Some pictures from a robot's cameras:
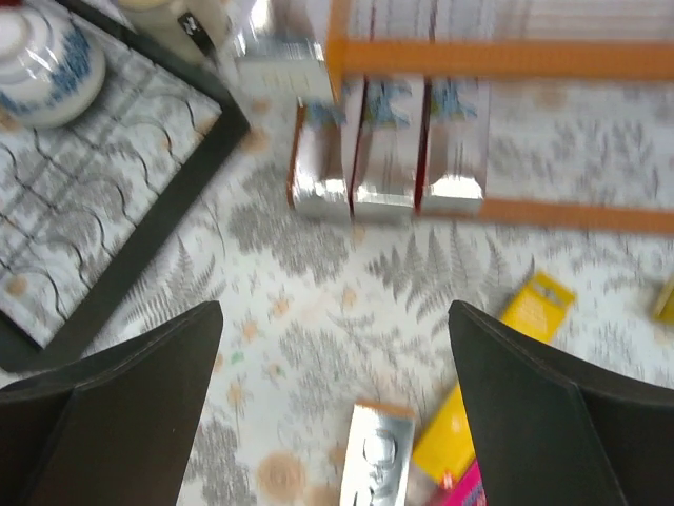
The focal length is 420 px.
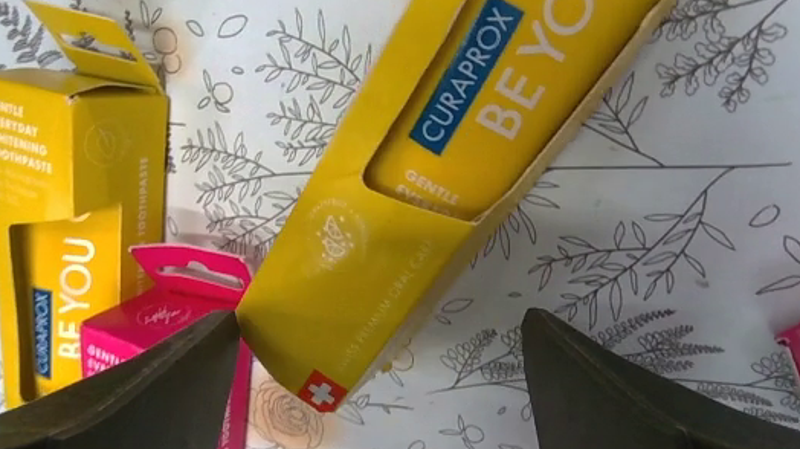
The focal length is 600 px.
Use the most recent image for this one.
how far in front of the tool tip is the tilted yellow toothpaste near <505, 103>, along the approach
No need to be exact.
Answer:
10 mm
